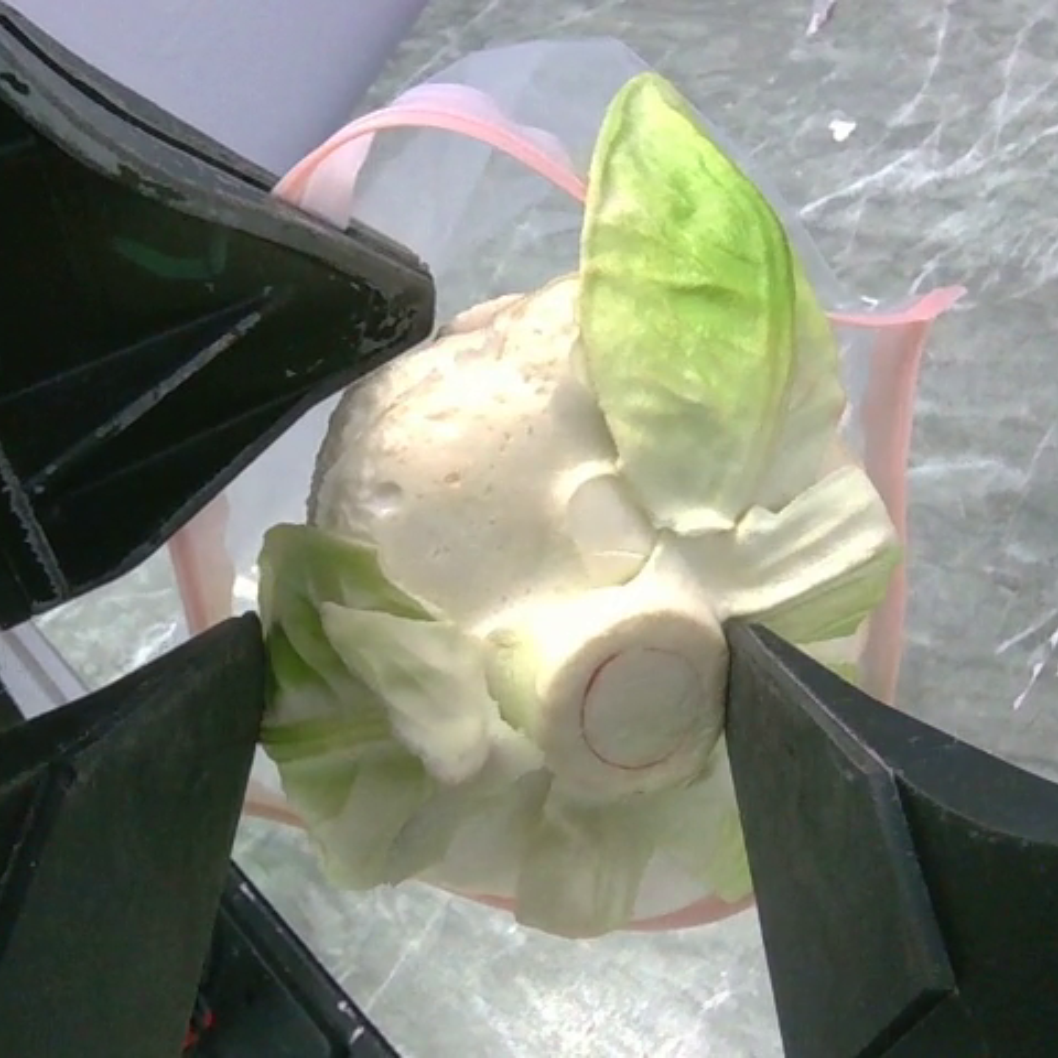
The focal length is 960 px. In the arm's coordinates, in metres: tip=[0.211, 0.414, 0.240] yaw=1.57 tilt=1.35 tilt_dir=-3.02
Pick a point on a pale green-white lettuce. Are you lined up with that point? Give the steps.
Pale green-white lettuce: pixel (530, 532)
Spot straight below the gripper: (496, 644)
Offset right in the picture ≈ 0.012 m
Offset up in the picture ≈ 0.013 m
Picture right, in the arm's axes = (cos(yaw), sin(yaw)) = (cos(1.57), sin(1.57)) = (0.001, 1.000)
Picture up, in the arm's axes = (-sin(yaw), cos(yaw)) = (-1.000, 0.001)
Move = offset right * picture right + offset up * picture up = 0.012 * (0.001, 1.000) + 0.013 * (-1.000, 0.001) = (-0.013, 0.012) m
Target = tip + move = (0.211, 0.414) + (-0.013, 0.012) = (0.198, 0.426) m
Distance to move = sqrt((-0.013)^2 + 0.012^2) = 0.018 m
Lined up (within 0.02 m)? 0.018 < 0.02, so yes
